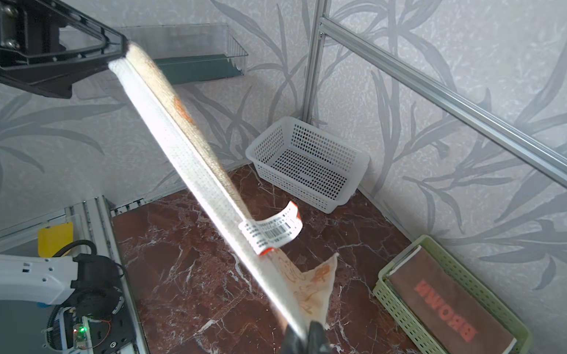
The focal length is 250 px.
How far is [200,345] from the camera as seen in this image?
530 mm

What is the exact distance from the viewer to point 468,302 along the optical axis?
0.54m

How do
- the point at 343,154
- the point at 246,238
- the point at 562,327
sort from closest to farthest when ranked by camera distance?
the point at 246,238, the point at 562,327, the point at 343,154

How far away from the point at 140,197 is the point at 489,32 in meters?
0.99

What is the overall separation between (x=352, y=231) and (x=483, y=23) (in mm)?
546

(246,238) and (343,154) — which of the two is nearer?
(246,238)

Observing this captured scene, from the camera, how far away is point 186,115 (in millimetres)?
168

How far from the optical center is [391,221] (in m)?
0.80

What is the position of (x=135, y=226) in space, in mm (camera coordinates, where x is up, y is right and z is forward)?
(-130, -405, 714)

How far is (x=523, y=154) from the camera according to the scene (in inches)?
17.81

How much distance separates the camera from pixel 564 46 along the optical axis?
38.7cm

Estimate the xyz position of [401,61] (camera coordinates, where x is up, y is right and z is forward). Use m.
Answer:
(0.275, 0.305, 0.632)

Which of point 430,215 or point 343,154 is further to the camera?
point 343,154

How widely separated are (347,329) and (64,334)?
0.60 meters

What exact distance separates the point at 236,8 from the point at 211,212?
0.69 m

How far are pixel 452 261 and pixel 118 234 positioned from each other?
0.89 meters

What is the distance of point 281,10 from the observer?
2.403ft

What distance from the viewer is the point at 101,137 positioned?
68.2cm

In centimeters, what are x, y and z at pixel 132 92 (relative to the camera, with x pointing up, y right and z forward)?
(5.5, -10.6, 18.7)

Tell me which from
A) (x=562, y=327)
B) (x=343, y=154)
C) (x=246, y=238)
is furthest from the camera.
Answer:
(x=343, y=154)

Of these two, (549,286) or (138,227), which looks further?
(138,227)

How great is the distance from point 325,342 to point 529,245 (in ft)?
2.27

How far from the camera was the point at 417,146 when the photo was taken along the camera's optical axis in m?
0.67
